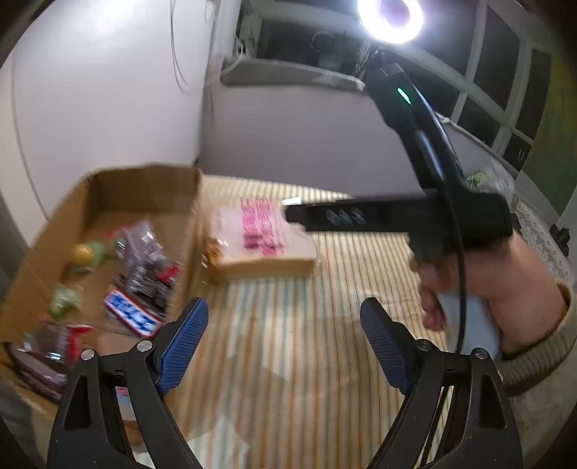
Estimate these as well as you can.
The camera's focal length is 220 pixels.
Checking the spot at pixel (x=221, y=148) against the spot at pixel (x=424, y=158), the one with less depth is the spot at pixel (x=424, y=158).
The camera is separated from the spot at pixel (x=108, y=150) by nine inches.
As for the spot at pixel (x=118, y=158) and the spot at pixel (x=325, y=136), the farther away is the spot at pixel (x=325, y=136).
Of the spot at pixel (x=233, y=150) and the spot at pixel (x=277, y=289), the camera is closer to the spot at pixel (x=277, y=289).
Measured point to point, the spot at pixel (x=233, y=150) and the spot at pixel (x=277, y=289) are twenty-five inches apart.
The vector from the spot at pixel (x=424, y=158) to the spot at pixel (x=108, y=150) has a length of fourteen inches.
